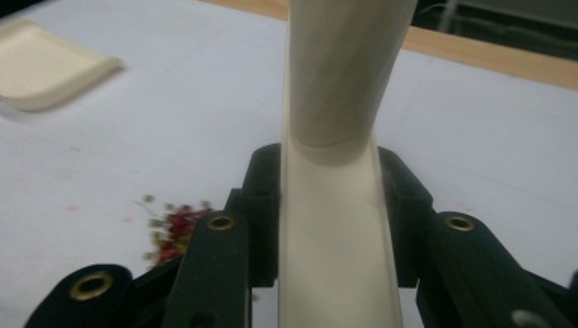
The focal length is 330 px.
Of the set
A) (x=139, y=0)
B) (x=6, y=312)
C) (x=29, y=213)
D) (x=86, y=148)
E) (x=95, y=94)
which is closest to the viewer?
(x=6, y=312)

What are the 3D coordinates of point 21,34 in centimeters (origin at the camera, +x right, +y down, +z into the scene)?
(-32.0, -15.6, 39.5)

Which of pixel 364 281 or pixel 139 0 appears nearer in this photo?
pixel 364 281

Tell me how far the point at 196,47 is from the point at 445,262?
1.215 feet

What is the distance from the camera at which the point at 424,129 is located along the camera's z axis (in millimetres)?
275

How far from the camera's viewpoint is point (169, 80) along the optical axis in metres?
0.332

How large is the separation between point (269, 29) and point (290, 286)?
376mm

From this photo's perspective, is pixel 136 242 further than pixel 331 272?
Yes

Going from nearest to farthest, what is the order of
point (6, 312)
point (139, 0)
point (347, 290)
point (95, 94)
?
point (347, 290)
point (6, 312)
point (95, 94)
point (139, 0)

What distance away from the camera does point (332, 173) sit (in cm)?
9.2

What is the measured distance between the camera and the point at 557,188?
23.1cm

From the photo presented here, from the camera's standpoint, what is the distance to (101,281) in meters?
0.061

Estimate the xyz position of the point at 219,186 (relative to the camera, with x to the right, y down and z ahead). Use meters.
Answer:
(-0.051, 0.017, 0.242)

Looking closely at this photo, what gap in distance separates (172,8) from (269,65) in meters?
0.197

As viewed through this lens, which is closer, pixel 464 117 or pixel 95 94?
pixel 464 117

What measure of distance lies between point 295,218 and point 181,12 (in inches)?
16.93

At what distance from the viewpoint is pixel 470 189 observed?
23.3 centimetres

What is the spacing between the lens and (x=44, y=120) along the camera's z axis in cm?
29.8

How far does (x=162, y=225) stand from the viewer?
221 millimetres

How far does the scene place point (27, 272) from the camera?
20.3 cm

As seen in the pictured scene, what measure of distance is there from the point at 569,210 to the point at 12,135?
43.8cm

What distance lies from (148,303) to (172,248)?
151mm

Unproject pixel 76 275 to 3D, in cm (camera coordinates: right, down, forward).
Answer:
(-3.9, 2.1, 6.1)
